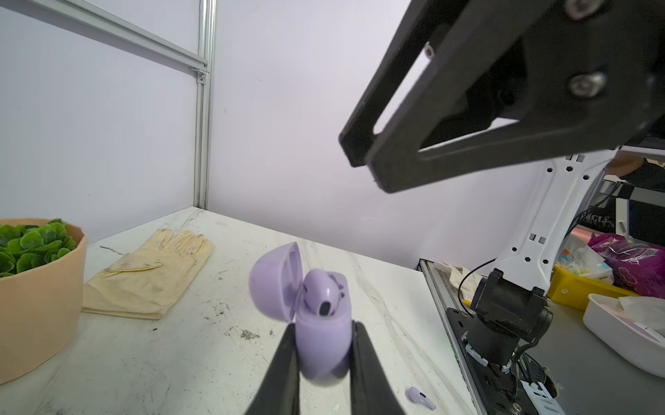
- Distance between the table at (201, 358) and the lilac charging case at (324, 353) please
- 12.1 inches
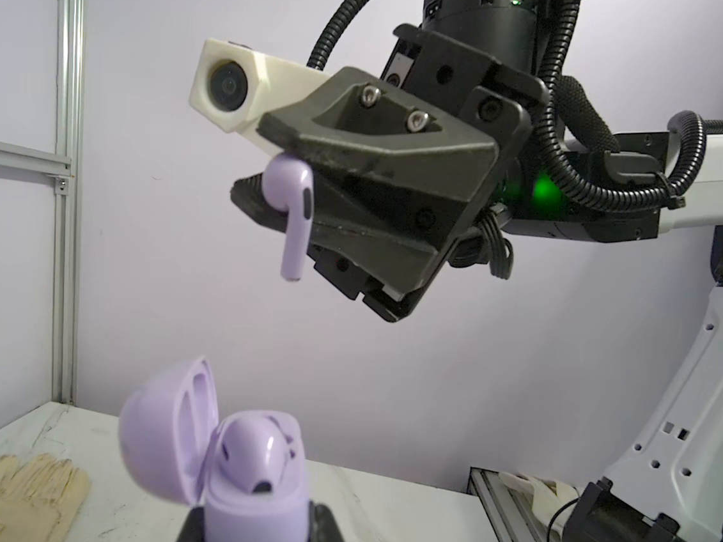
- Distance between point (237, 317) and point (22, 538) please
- 15.9 inches
